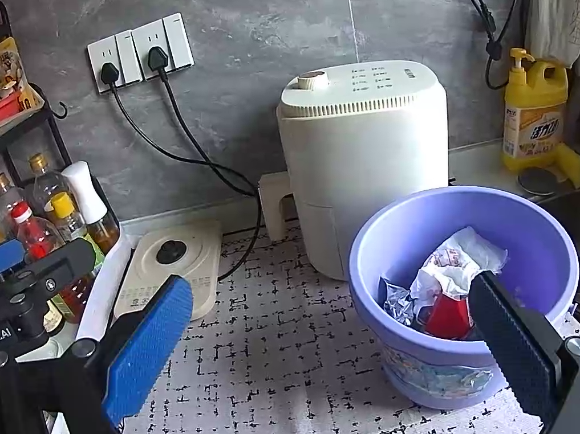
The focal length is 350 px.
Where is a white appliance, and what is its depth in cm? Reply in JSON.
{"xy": [362, 130], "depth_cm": 35.1}
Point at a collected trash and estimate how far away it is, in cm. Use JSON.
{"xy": [432, 307], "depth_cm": 29.6}
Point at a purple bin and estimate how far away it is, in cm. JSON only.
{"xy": [422, 227], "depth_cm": 35.5}
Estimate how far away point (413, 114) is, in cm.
34.9
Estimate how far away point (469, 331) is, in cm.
28.1
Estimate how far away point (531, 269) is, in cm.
29.3
